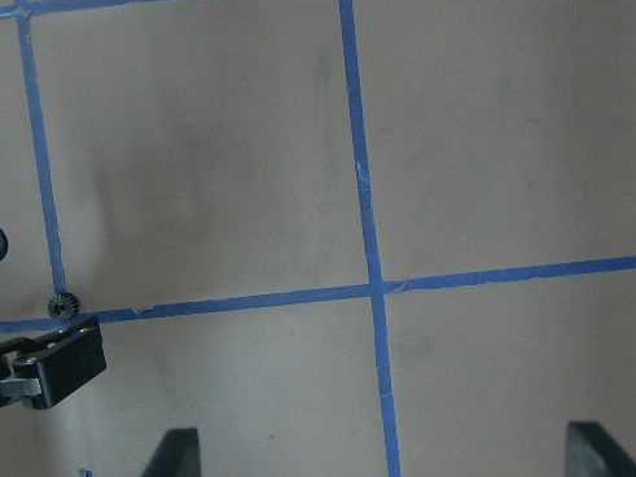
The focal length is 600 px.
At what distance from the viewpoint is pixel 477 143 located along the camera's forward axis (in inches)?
17.77

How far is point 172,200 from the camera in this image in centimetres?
46.9

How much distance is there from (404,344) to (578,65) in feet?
0.815

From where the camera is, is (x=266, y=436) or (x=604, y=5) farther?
(x=266, y=436)

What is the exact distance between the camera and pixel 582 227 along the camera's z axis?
0.455m

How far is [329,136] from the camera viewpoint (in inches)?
17.98

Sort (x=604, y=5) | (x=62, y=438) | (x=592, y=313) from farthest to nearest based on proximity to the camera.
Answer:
(x=62, y=438) > (x=592, y=313) > (x=604, y=5)

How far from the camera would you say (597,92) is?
0.442 m

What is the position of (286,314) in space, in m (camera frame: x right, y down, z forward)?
(-0.024, 0.059, 0.475)

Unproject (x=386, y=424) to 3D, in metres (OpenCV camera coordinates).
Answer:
(0.055, 0.148, 0.482)

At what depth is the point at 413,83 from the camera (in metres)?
0.448

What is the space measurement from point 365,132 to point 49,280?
27.3cm

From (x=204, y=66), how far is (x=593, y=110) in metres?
0.295

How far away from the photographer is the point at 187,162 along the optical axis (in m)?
0.464

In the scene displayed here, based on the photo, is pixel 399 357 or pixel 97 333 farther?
pixel 399 357

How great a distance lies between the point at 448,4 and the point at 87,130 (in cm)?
28.9

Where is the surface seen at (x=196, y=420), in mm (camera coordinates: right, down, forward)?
(-97, 146, 489)

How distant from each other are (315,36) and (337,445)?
1.046 feet

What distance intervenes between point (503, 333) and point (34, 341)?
33.3 cm

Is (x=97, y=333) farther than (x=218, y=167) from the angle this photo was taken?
No

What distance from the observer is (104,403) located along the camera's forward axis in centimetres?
49.2

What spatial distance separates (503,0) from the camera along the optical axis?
437mm

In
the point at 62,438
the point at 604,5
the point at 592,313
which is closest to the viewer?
the point at 604,5
